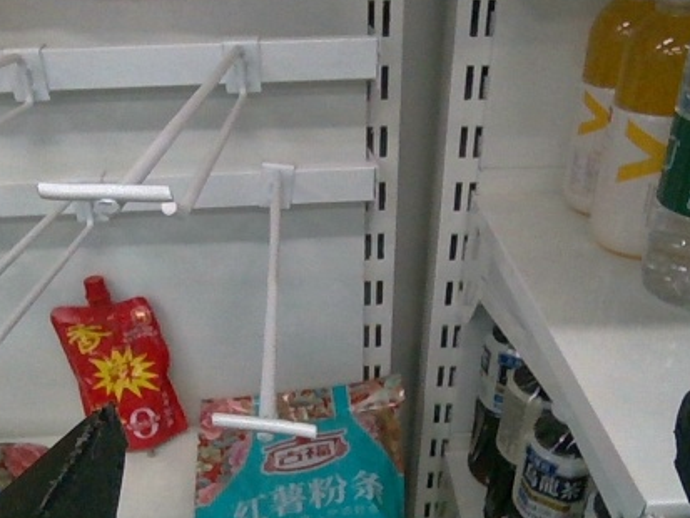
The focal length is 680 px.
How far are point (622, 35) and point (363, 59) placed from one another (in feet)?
0.584

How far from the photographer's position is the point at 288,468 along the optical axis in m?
0.566

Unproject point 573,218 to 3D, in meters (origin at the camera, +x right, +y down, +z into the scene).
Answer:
(0.182, -0.032, 0.537)

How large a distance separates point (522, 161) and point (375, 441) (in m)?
0.274

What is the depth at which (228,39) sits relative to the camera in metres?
0.495

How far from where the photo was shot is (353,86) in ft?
1.742

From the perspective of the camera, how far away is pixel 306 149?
0.549m

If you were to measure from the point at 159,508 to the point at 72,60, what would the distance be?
14.74 inches

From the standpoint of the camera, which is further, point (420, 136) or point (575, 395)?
point (420, 136)

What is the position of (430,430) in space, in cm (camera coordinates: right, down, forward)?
(9.1, 18.3, 71.1)

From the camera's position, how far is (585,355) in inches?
14.76

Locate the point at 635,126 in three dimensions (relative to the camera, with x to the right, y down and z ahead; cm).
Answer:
(18.6, -8.5, 43.5)

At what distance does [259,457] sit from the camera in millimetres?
592

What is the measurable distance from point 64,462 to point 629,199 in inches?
17.42

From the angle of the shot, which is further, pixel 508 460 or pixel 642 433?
pixel 508 460

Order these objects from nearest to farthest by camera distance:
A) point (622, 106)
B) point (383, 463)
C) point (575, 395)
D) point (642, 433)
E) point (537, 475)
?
point (642, 433), point (575, 395), point (622, 106), point (537, 475), point (383, 463)

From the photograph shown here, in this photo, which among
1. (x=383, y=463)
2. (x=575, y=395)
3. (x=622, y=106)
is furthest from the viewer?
(x=383, y=463)

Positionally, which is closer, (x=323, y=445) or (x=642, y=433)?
(x=642, y=433)

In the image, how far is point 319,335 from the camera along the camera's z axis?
642mm

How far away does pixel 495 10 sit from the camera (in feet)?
1.696

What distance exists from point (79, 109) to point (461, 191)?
316 millimetres

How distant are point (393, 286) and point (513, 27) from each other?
0.252 meters

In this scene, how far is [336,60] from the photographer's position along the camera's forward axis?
1.624 feet
